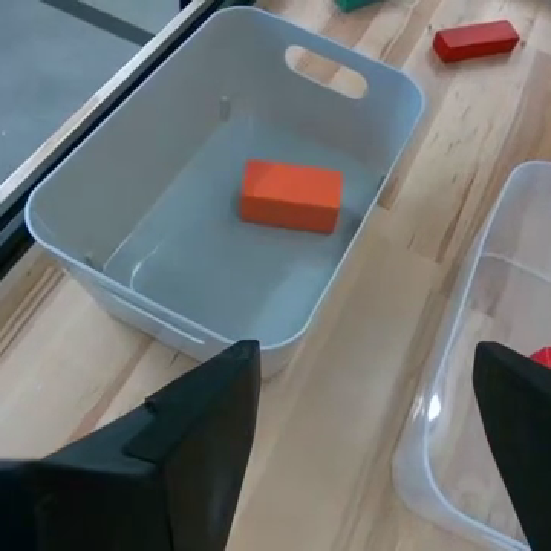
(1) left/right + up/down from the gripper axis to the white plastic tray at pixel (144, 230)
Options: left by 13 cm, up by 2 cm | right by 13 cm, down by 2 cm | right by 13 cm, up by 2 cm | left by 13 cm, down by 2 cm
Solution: left by 13 cm, down by 2 cm
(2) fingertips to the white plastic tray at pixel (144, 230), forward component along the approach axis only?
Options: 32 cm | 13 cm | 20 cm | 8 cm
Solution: 20 cm
